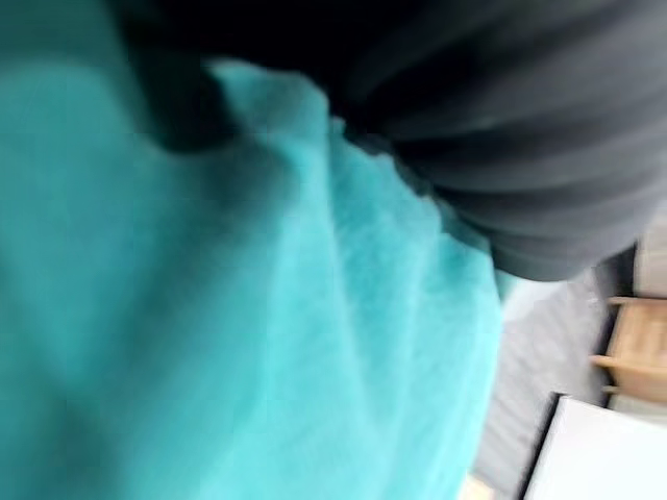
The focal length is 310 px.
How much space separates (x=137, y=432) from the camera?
45 mm

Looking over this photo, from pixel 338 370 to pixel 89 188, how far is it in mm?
53

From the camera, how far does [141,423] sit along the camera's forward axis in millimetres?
45

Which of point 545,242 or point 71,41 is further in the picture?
point 545,242

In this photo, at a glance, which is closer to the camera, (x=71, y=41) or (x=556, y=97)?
(x=71, y=41)

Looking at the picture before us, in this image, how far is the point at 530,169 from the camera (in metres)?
0.081

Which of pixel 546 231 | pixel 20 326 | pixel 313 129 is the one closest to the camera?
pixel 20 326

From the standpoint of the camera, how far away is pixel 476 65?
0.064 meters

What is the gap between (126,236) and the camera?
51 millimetres

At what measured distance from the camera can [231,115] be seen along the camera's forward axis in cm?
6.1

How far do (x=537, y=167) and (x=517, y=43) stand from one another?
37mm

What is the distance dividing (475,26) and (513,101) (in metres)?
0.026

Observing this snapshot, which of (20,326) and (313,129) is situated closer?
(20,326)

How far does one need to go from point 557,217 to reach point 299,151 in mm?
76

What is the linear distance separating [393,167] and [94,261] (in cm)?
6.1

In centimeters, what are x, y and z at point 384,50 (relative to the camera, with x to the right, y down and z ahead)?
(0.8, -4.0, 6.0)

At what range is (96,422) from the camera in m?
0.044

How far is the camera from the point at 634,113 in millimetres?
66

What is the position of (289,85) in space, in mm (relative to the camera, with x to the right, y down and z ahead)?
(-11, -36, 65)

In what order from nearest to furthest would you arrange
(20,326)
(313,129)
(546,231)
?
(20,326)
(313,129)
(546,231)

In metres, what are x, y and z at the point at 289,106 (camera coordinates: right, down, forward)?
(-0.011, -0.031, 0.063)

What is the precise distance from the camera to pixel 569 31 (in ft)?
0.166

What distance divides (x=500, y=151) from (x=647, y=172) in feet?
0.141
